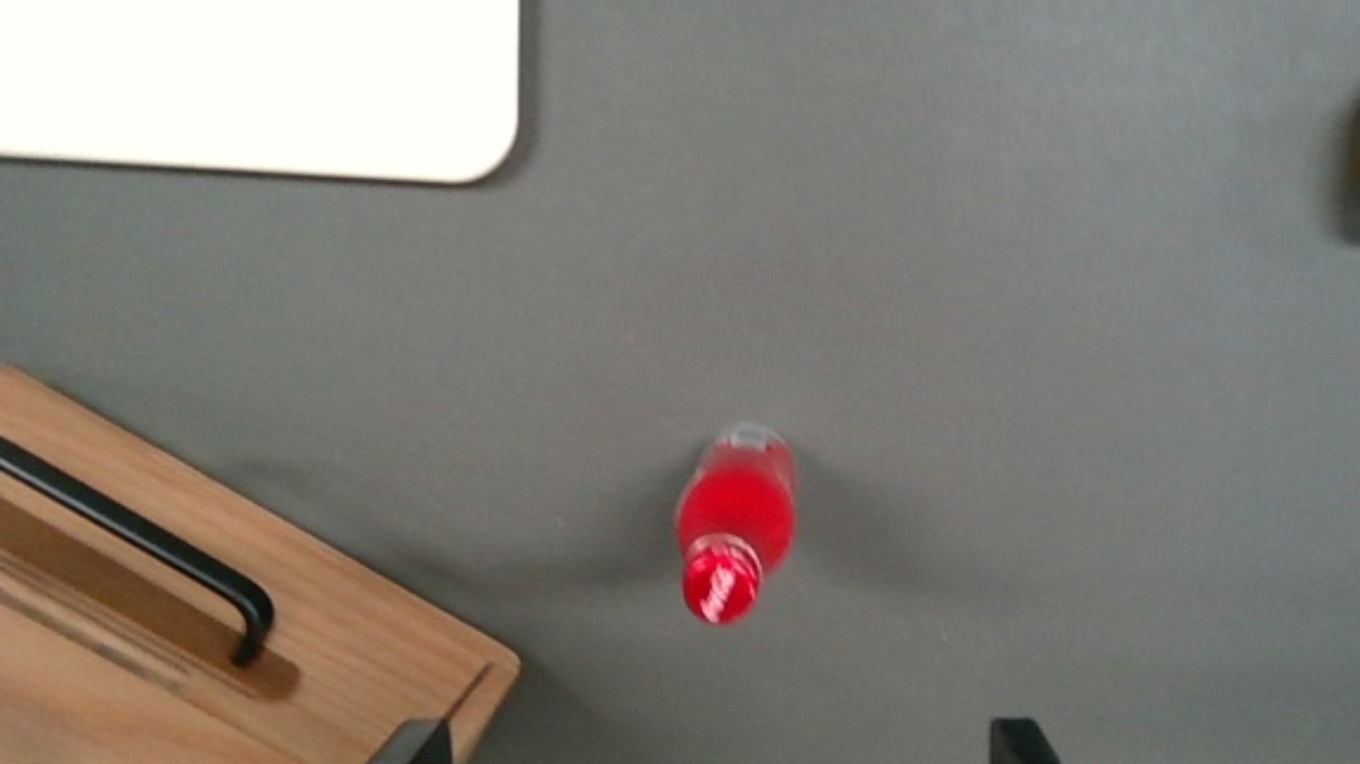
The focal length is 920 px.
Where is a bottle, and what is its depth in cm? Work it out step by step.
Pixel: (734, 523)
Edge pixels: (675, 523), (793, 523)
Apparent size = 793 − 675 = 118 px
Real size ≈ 5.2 cm
Depth = focal length × real size ÷ apparent size = 920 × 5.2 ÷ 118 = 40.5 cm
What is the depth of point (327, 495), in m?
0.513
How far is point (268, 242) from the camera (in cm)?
48.6
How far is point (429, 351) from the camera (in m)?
0.497
